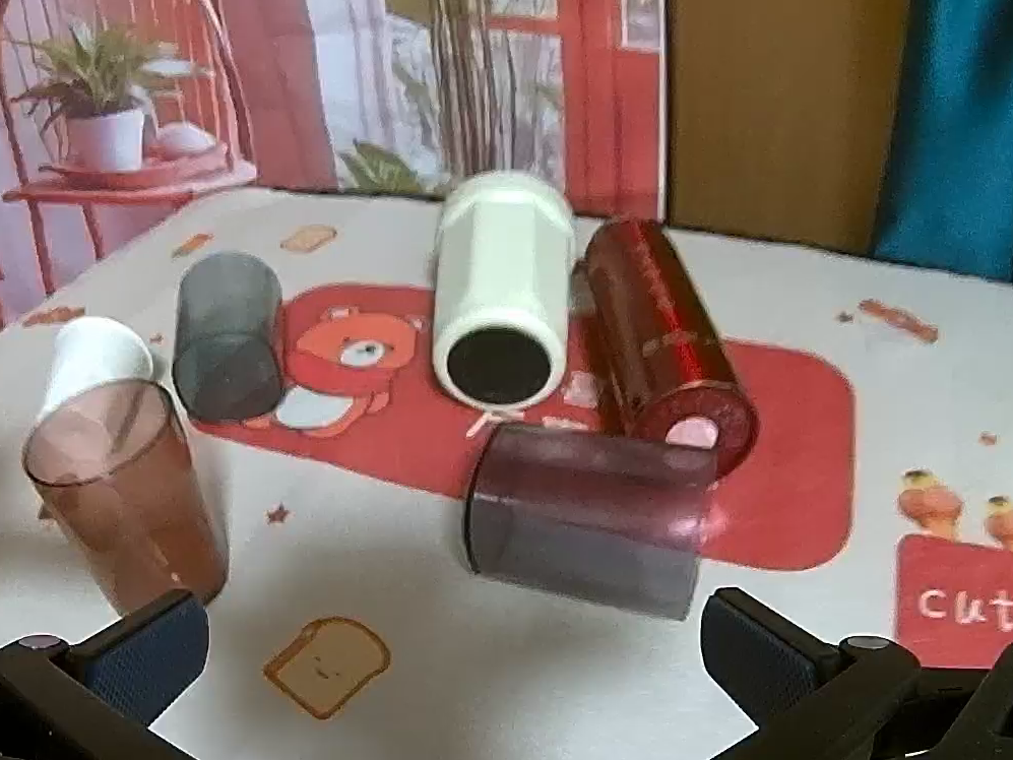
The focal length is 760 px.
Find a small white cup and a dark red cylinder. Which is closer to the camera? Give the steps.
Small white cup: pixel (98, 350), depth ≈ 39.9 cm
Dark red cylinder: pixel (674, 381), depth ≈ 32.7 cm
Compare the depths: 32.7 < 39.9
Closer: dark red cylinder
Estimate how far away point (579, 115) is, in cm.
76.0
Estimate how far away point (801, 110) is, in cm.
56.9
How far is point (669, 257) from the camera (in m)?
0.42
